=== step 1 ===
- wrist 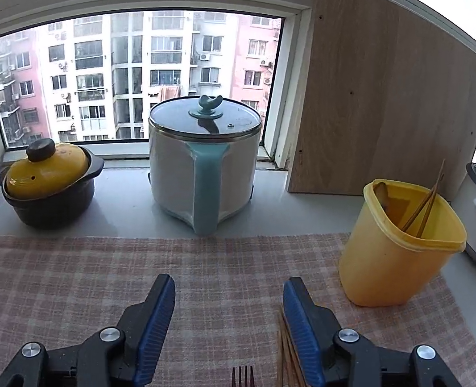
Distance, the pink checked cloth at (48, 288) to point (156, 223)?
192 millimeters.
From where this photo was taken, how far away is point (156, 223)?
409 millimeters.
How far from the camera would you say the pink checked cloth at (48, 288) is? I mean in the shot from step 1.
279 millimeters.
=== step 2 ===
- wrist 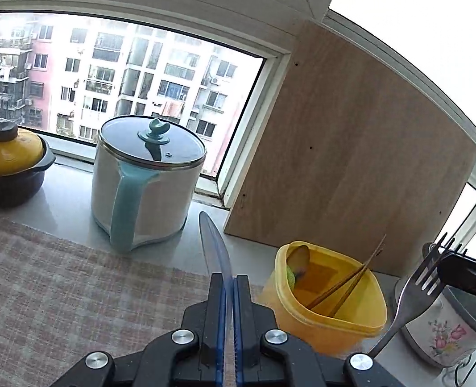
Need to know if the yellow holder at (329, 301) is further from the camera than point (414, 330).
No.
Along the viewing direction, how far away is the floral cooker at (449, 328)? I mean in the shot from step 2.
340 millimeters.
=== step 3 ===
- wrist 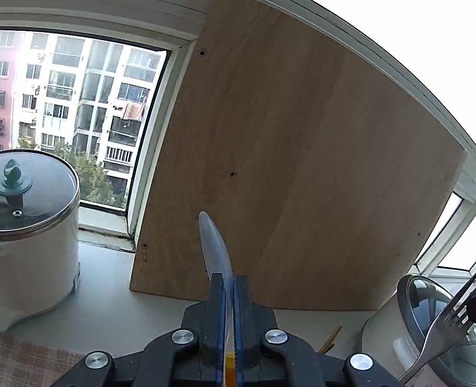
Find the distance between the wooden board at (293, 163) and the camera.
341 millimeters.
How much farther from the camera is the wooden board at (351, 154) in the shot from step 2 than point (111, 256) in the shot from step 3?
75 millimeters.
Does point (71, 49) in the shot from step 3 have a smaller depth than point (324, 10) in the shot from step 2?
Yes.
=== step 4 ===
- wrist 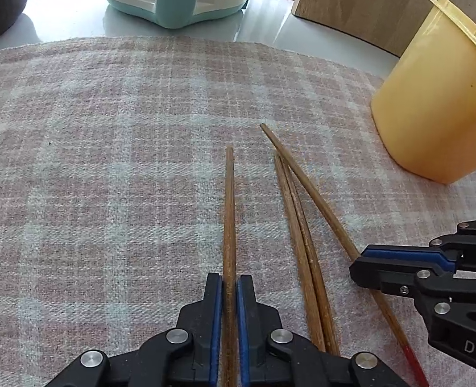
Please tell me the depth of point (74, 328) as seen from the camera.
101 millimeters.
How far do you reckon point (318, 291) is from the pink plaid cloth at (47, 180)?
166 millimeters.
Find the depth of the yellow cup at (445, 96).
150 millimeters.
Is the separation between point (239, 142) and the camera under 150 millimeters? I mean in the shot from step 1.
No.
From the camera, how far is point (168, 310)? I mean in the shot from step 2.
330 millimeters.
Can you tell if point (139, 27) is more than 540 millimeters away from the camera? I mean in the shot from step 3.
No.
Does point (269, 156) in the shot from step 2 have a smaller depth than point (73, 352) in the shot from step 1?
No.
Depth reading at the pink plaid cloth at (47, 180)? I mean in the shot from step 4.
129 millimeters.
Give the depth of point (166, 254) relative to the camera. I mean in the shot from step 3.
351 millimeters.
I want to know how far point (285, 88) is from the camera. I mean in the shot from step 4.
218 millimeters.
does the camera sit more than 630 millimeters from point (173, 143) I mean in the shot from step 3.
No.
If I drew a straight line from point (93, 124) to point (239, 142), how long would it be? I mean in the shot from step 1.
367 millimeters.
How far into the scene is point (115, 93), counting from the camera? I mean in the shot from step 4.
171 millimeters.
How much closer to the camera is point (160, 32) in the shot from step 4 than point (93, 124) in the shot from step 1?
305 millimeters.
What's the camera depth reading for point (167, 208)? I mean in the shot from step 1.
409 millimeters.
